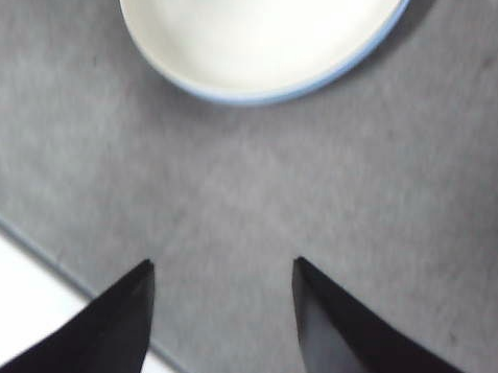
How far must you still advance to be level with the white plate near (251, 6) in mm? 242
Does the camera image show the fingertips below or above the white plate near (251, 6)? below
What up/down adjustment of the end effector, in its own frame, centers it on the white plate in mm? 54 up
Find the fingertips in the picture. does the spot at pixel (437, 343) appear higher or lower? lower
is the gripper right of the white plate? nope
